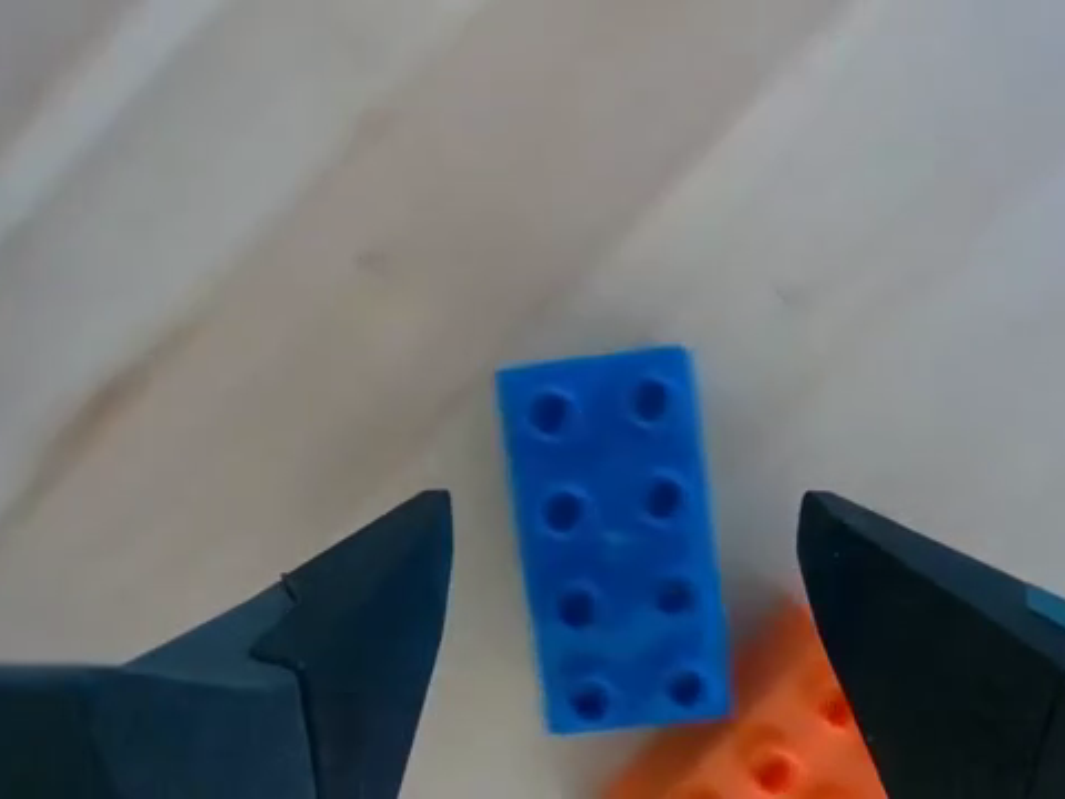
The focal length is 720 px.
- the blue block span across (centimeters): 3.1
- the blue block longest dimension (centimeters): 6.1
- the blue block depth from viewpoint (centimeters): 11.4
